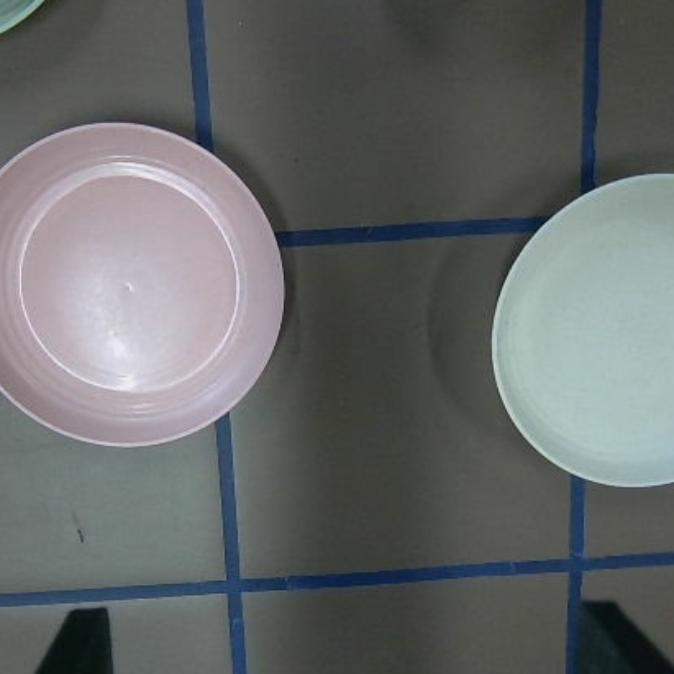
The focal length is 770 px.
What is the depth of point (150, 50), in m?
0.466
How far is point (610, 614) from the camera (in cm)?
13.2
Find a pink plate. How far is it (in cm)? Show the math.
Location: (122, 281)
Opposite edges: (120, 125), (120, 445)
Span in pixels = 445 - 125 = 320 px
Real span ~ 20.4 cm
Distance from the camera = focal length * real span / span in pixels = 770 * 20.4 / 320 = 49.1 cm
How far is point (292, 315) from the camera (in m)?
0.507
